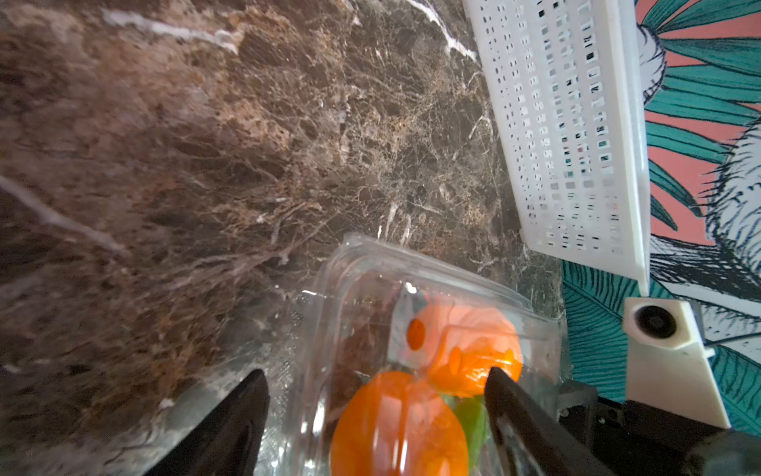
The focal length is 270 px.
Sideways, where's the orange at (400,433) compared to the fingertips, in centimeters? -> right: 1.0 cm
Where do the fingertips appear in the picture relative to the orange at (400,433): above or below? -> above
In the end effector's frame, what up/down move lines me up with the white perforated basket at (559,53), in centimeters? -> up: 11.0 cm
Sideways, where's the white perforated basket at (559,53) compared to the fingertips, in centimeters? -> right: 14.4 cm
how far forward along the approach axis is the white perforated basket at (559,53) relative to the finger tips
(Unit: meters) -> 0.180 m
